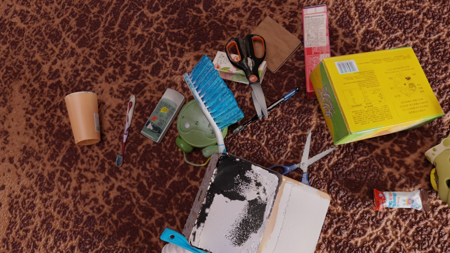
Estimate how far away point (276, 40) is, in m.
0.768
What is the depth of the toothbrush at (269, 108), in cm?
74.1
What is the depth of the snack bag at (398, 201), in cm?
62.9
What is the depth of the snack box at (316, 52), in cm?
72.5
